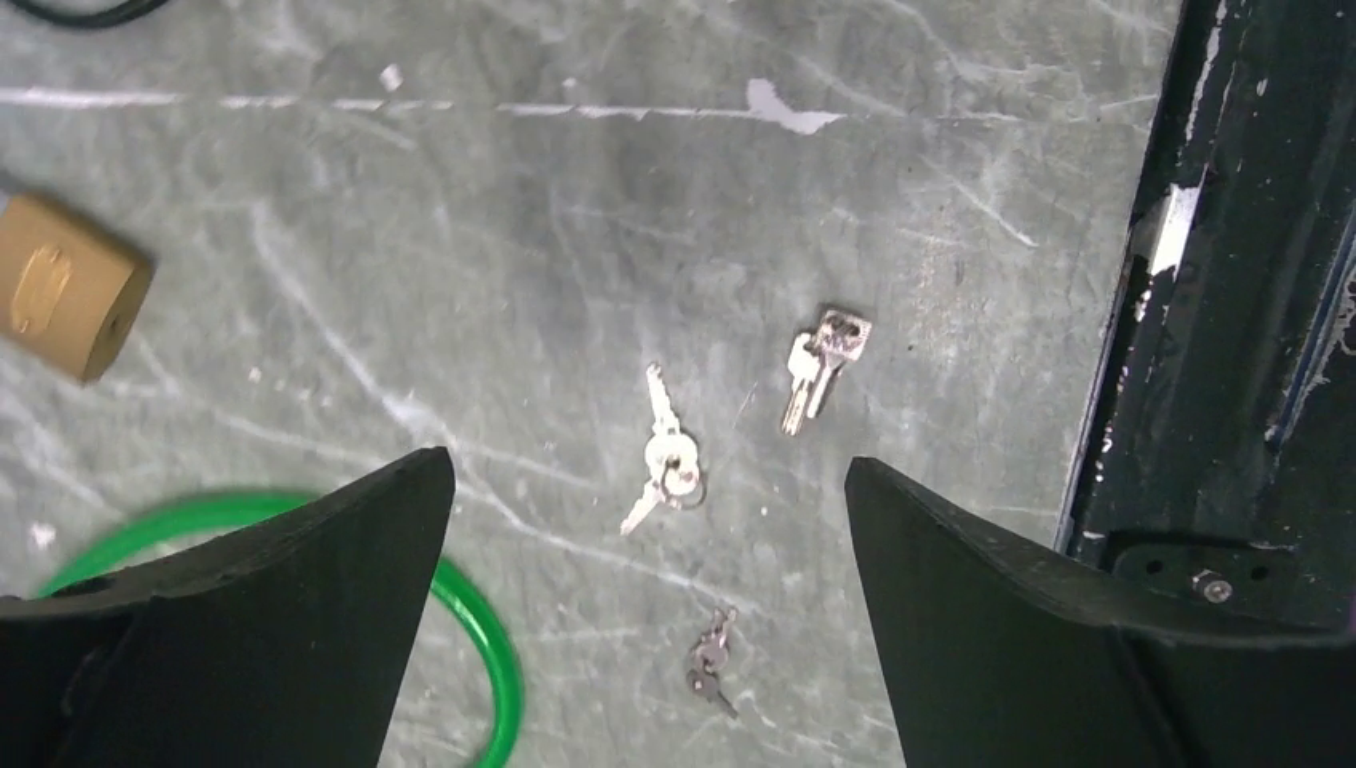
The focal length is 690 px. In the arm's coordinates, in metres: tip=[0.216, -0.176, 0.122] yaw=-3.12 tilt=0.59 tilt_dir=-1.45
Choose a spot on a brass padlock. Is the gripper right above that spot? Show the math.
Brass padlock: pixel (72, 276)
Where the gripper would land: (680, 344)
Gap right in the picture ≈ -0.219 m
Gap up in the picture ≈ 0.024 m
Picture right, in the arm's axes = (cos(yaw), sin(yaw)) = (cos(-3.12), sin(-3.12)) = (-1.000, -0.022)
Picture up, in the arm's axes = (-sin(yaw), cos(yaw)) = (0.022, -1.000)
Move = gap right × picture right + gap up × picture up = -0.219 × (-1.000, -0.022) + 0.024 × (0.022, -1.000) = (0.220, -0.019) m
New position = tip + move = (0.216, -0.176) + (0.220, -0.019) = (0.436, -0.195) m
Distance to move = √(0.220² + (-0.019)²) = 0.221 m
Lined up (within 0.02 m)? 0.221 ≥ 0.02, so no
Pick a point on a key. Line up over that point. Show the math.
Key: pixel (803, 364)
Where the gripper would land: (680, 344)
Gap right in the picture ≈ 0.047 m
Gap up in the picture ≈ -0.006 m
Picture right, in the arm's axes = (cos(yaw), sin(yaw)) = (cos(-3.12), sin(-3.12)) = (-1.000, -0.022)
Picture up, in the arm's axes = (-sin(yaw), cos(yaw)) = (0.022, -1.000)
Move = gap right × picture right + gap up × picture up = 0.047 × (-1.000, -0.022) + (-0.006) × (0.022, -1.000) = (-0.047, 0.005) m
New position = tip + move = (0.216, -0.176) + (-0.047, 0.005) = (0.169, -0.171) m
Distance to move = √((-0.047)² + 0.005²) = 0.047 m
Lined up before moving (within 0.02 m)? 0.047 ≥ 0.02, so no
